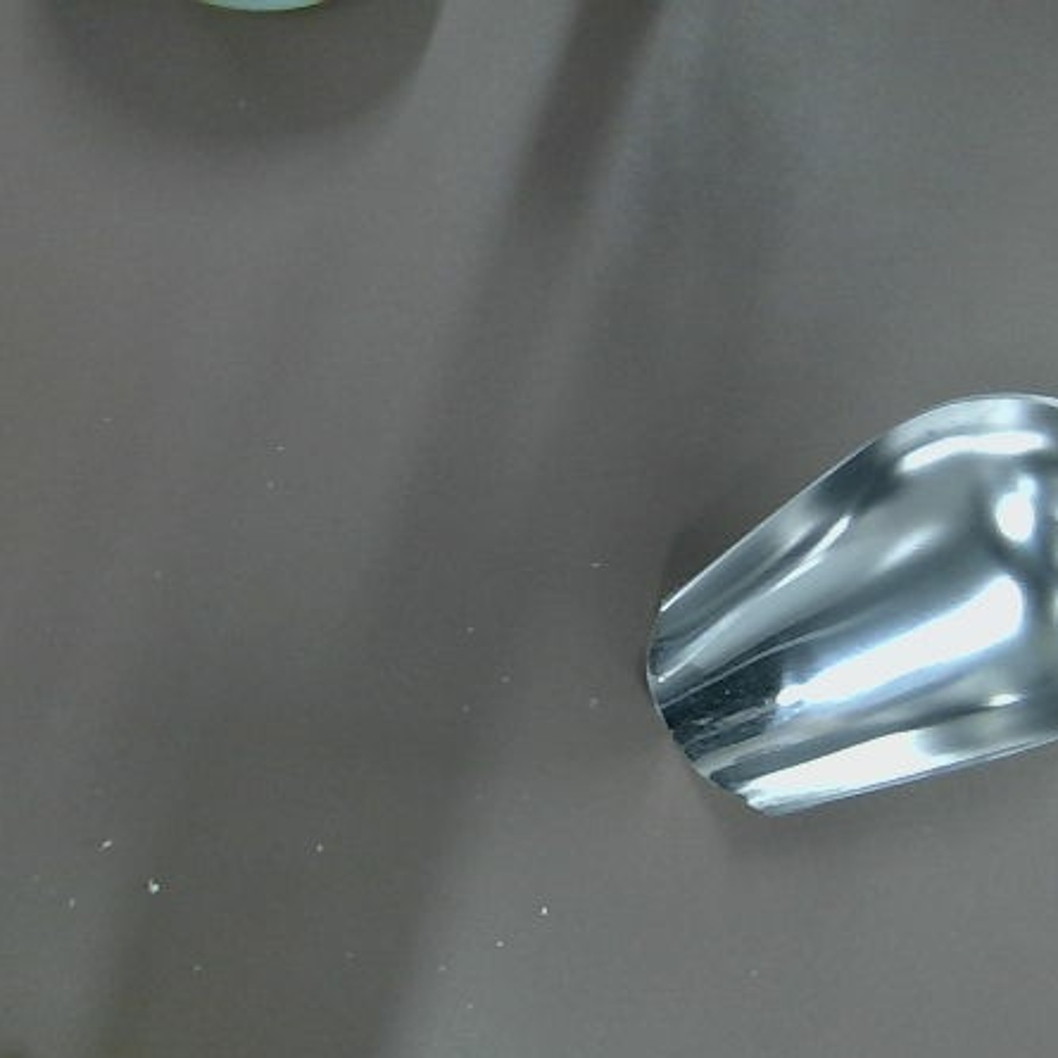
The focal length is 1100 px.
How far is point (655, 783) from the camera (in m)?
0.334
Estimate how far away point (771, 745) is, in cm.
32.0
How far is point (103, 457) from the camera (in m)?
0.346
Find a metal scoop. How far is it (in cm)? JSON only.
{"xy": [923, 607], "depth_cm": 31.8}
